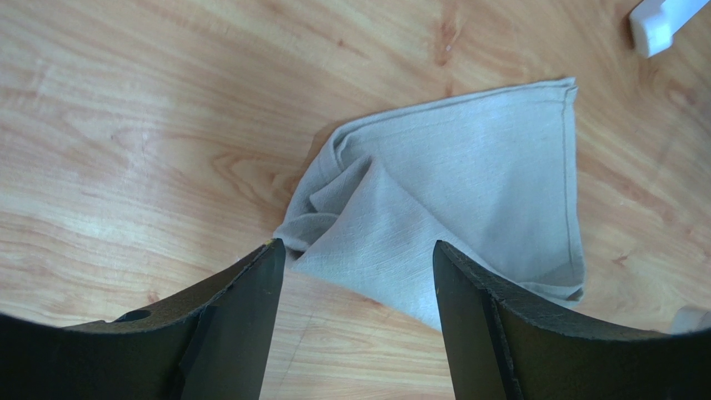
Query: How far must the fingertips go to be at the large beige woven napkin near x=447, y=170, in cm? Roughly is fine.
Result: 12 cm
